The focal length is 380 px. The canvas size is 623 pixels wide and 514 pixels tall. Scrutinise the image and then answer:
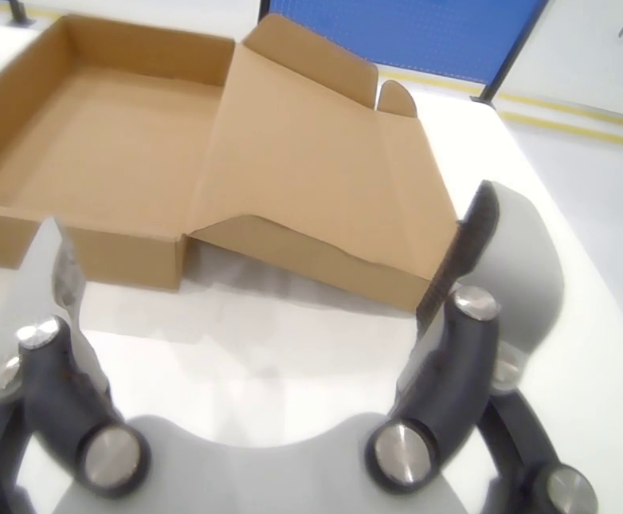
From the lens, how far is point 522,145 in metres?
2.29

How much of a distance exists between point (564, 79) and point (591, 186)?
82.2 cm

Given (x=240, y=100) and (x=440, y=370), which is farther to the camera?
(x=240, y=100)

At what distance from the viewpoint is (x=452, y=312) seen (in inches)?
3.33

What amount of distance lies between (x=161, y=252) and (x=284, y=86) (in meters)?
0.27

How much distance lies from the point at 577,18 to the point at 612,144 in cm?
87.2

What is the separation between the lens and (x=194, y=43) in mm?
436

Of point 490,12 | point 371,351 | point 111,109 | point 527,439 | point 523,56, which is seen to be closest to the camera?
point 527,439

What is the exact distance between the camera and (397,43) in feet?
7.26

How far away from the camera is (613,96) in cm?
257.4

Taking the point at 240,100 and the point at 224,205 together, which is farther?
the point at 240,100

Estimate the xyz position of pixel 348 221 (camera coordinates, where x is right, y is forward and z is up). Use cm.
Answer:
(3.2, 34.7, 3.1)

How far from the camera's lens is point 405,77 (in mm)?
2388

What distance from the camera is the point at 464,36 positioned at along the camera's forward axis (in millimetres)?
2196

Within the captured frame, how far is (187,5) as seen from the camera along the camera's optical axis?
1958 mm

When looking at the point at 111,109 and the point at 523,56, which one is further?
the point at 523,56

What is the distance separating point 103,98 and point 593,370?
1.842 ft

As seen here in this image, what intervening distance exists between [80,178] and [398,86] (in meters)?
0.41

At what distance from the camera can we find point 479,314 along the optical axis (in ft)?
0.28

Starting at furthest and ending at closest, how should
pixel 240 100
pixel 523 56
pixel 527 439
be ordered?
pixel 523 56
pixel 240 100
pixel 527 439

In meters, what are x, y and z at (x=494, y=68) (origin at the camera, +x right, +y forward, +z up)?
(1.161, 2.375, 1.183)

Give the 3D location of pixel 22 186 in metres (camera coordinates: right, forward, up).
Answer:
(-0.263, 0.316, 0.061)

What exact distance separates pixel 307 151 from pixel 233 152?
0.286 feet
